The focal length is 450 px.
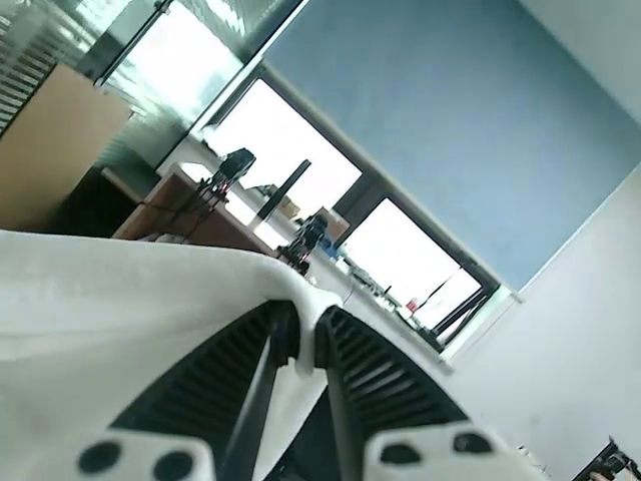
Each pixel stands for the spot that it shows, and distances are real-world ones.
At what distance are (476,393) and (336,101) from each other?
5.905ft

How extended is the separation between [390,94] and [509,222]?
0.94 metres

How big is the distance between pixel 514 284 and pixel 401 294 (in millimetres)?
628

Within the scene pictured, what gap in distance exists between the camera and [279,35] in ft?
7.74

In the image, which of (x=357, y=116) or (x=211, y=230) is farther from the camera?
(x=357, y=116)

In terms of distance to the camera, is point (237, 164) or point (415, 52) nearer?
point (237, 164)

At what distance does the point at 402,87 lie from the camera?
2377 mm

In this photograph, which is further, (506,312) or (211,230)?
(506,312)

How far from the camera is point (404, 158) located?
2.42m

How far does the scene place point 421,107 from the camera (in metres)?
2.39

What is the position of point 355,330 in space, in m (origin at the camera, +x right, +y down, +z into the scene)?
(0.006, 0.022, 0.113)

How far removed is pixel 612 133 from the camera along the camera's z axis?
2.38 meters

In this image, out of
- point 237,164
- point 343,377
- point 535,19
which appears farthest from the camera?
point 535,19

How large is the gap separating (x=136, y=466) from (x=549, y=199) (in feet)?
8.71

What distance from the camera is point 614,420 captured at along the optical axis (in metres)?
2.55

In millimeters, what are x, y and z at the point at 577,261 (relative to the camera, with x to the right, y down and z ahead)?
(1362, 111, 2496)

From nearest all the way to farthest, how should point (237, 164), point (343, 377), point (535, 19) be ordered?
point (343, 377) < point (237, 164) < point (535, 19)

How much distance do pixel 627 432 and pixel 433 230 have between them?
1584 mm

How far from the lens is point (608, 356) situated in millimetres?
2532

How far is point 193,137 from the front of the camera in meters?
2.51

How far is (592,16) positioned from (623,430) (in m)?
2.21

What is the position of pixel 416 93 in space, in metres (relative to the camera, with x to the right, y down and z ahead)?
(0.454, -0.774, 2.378)

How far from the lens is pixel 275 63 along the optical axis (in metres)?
2.38
